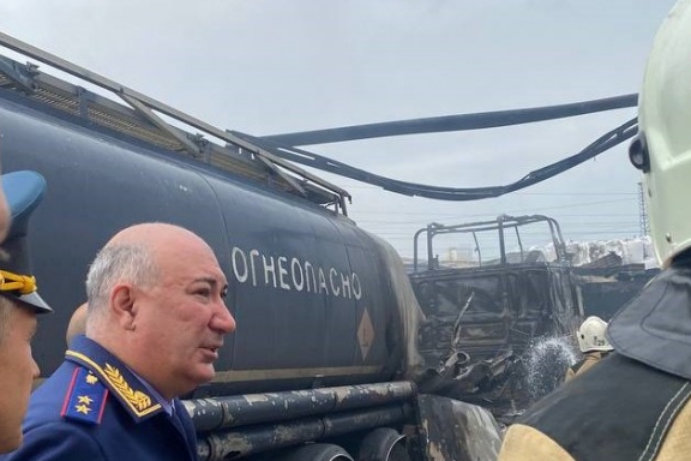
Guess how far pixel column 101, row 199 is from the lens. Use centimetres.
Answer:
Somewhere near 331.0 cm.
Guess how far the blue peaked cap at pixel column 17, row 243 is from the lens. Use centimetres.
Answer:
Somewhere near 201.2 cm.
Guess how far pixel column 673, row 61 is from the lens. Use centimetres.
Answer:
Somewhere near 153.9 cm.
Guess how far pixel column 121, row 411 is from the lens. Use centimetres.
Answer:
Somewhere near 228.5 cm.
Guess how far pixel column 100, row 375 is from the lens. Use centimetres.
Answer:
Somewhere near 230.0 cm.
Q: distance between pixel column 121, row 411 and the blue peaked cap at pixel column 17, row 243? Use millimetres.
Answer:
They're about 374 mm apart.
